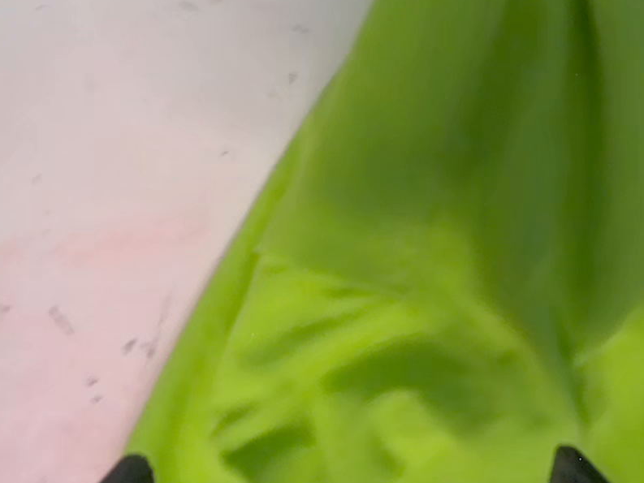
Determine whether the spot at pixel column 170, row 261 is positioned farther from the camera than the spot at pixel column 493, row 21. -> Yes.
Range to the spot at pixel column 256, row 464? -> 165mm.
Need to know how much deeper the spot at pixel column 259, row 170 is than the spot at pixel column 523, row 120. -> 35mm.
How far is the spot at pixel column 170, row 261 located from the spot at pixel column 523, row 120? -> 113mm.
Can you tell how far the spot at pixel column 164, row 228 is from the camera? -> 176mm.
So how far away from us is the spot at pixel column 149, row 92 in this picture? -> 170mm.
I'm wondering how far the spot at pixel column 256, row 464 is from the spot at pixel column 493, row 21. -> 131mm.
